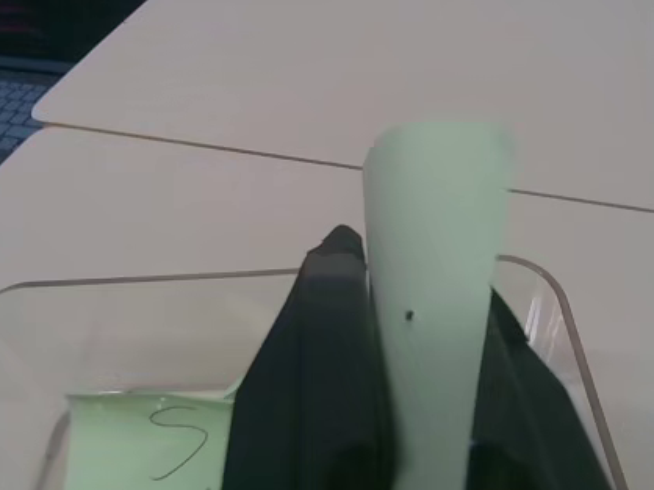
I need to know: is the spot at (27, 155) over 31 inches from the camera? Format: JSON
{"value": false}
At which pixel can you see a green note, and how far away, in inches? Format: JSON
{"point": [437, 290], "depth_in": 2.7}
